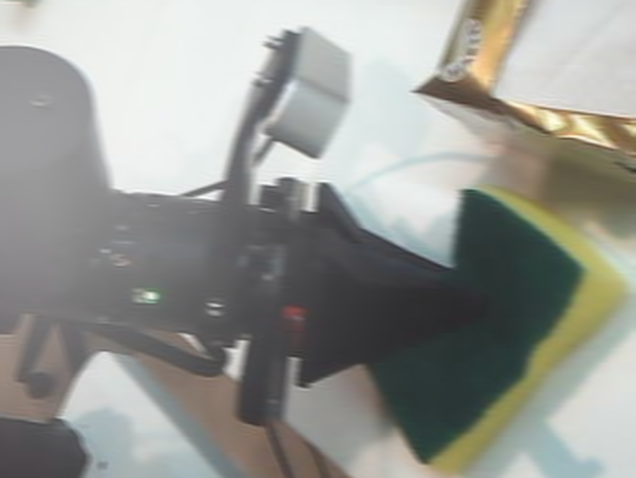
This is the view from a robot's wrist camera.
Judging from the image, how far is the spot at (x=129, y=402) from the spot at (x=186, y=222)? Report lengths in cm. 26.3 centimetres
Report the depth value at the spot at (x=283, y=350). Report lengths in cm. 30.0 centimetres
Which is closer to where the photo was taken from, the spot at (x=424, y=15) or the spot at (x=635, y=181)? The spot at (x=635, y=181)
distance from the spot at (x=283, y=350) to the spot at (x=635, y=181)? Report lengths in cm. 14.1 centimetres
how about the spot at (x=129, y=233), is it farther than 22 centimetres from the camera Yes
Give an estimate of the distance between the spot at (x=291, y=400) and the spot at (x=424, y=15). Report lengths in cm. 20.7 centimetres
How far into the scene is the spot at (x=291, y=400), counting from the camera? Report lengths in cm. 43.2 centimetres
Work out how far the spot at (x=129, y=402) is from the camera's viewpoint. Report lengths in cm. 54.7 centimetres
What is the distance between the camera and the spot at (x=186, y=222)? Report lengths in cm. 32.1 centimetres
